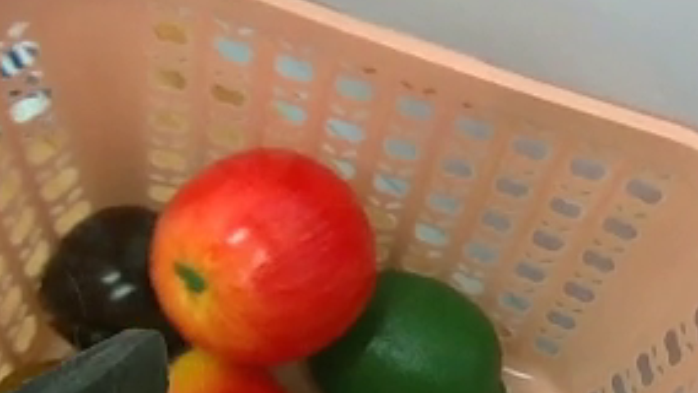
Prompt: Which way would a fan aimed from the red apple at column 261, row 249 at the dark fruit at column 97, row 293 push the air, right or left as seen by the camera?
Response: left

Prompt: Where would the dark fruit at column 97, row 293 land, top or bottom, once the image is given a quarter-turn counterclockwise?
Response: bottom

